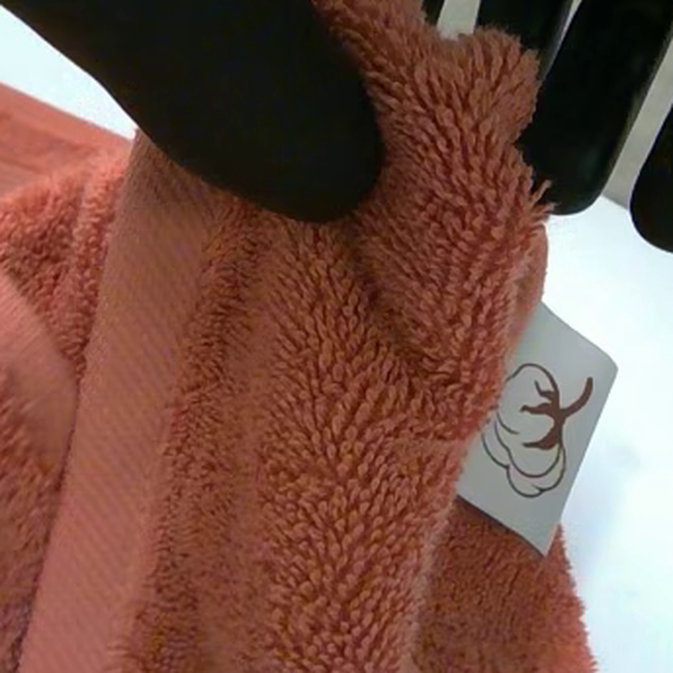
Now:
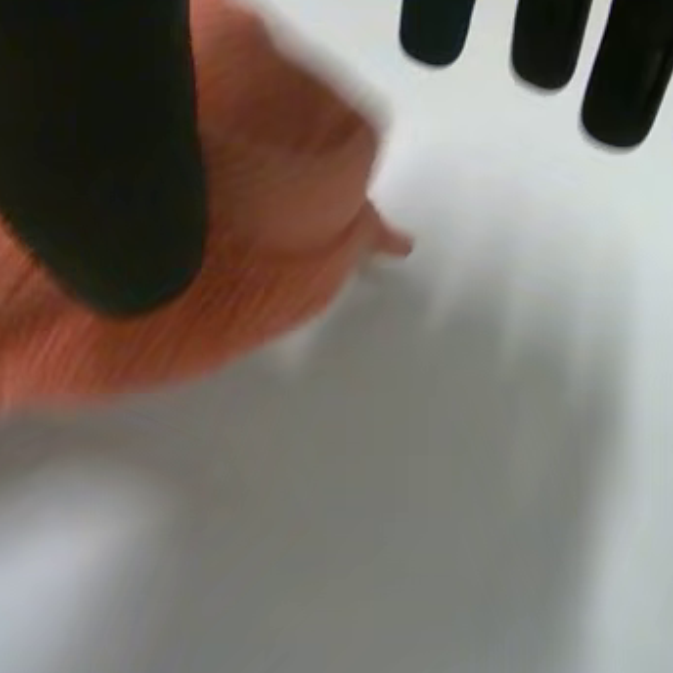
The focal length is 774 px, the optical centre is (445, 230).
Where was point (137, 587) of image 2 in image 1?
out of view
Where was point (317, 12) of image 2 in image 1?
out of view
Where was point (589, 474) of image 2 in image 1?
out of view
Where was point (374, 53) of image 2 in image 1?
out of view
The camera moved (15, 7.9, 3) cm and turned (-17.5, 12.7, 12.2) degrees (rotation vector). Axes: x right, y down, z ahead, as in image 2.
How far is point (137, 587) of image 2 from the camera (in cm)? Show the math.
Same point in image 1: out of view, so can't triangulate
Depth: about 14.4 cm
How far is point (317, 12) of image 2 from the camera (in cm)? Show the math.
Same point in image 1: out of view, so can't triangulate
Depth: about 40.0 cm
